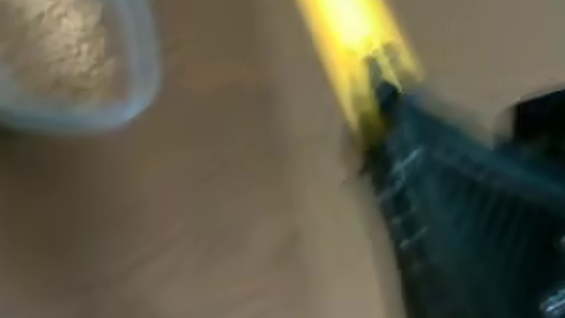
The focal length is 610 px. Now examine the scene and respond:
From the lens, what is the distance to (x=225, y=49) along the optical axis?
76.7 centimetres

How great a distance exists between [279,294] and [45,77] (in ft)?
1.540

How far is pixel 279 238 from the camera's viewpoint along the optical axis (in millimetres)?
808

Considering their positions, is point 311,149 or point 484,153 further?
point 311,149

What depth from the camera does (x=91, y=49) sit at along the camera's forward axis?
437mm

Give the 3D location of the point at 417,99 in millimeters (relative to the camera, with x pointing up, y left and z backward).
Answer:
(14, -33, -144)

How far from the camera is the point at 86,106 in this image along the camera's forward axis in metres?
0.425

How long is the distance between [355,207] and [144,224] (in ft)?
1.246

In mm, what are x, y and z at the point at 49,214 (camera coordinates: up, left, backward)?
(-39, 163, -434)

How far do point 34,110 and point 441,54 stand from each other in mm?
548

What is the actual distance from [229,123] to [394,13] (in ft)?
0.856

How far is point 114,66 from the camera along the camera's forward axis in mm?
439

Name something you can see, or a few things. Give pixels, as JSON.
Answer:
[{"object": "clear plastic tub", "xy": [144, 58]}]

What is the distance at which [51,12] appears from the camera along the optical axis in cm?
39.8

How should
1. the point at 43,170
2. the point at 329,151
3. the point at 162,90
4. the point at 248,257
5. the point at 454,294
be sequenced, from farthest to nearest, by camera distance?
the point at 329,151 → the point at 248,257 → the point at 162,90 → the point at 43,170 → the point at 454,294

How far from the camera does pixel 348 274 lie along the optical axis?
855 millimetres

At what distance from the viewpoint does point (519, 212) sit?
149 mm

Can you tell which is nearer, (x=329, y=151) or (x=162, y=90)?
(x=162, y=90)
